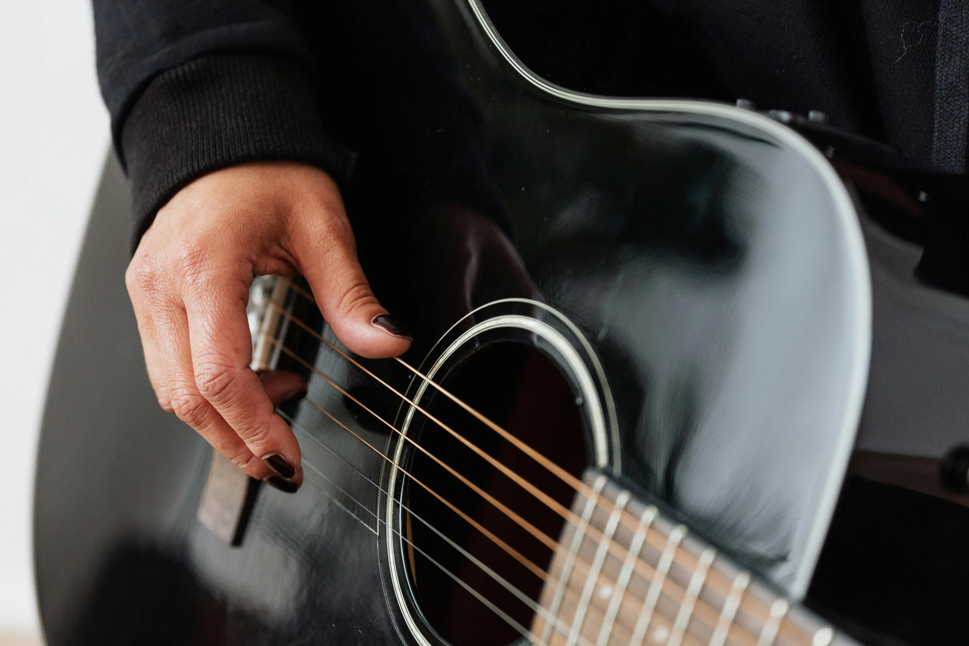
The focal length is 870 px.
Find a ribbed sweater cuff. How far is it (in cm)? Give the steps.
Location: (221, 126)
Edge pixels: (122, 155), (312, 99)
Apparent span = √((312 - 122)² + (155 - 99)²) = 198 px
Physical span ≈ 9.0 cm
Depth = focal length · physical span / apparent span = 870 · 9.0 / 198 = 39.5 cm
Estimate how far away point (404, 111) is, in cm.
38.7
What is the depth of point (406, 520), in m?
0.366
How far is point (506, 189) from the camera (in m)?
0.346
